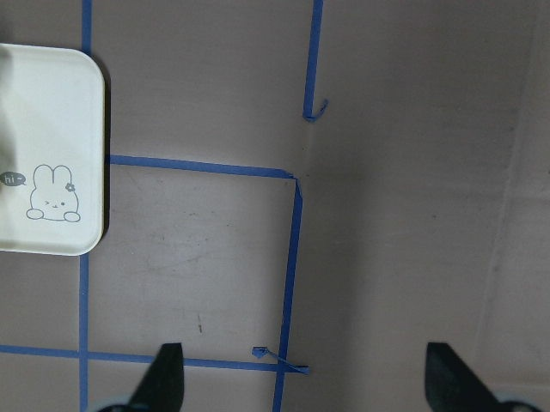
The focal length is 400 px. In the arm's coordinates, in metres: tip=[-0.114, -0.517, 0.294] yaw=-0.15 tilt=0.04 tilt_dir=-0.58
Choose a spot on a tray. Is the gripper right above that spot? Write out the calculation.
Tray: at (52, 87)
Where the gripper would land: (280, 223)
Error right in the image ≈ -0.240 m
Error up in the image ≈ 0.156 m
Image right, in the arm's axes = (cos(yaw), sin(yaw)) = (cos(-0.15), sin(-0.15)) = (0.989, -0.149)
Image up, in the arm's axes = (-sin(yaw), cos(yaw)) = (0.149, 0.989)
Move = error right × image right + error up × image up = -0.240 × (0.989, -0.149) + 0.156 × (0.149, 0.989) = (-0.214, 0.190) m
Goal = tip + move = (-0.114, -0.517) + (-0.214, 0.190) = (-0.328, -0.327) m
Length of the move = √((-0.214)² + 0.190²) = 0.286 m
Lined up (within 0.02 m)? 0.286 ≥ 0.02, so no
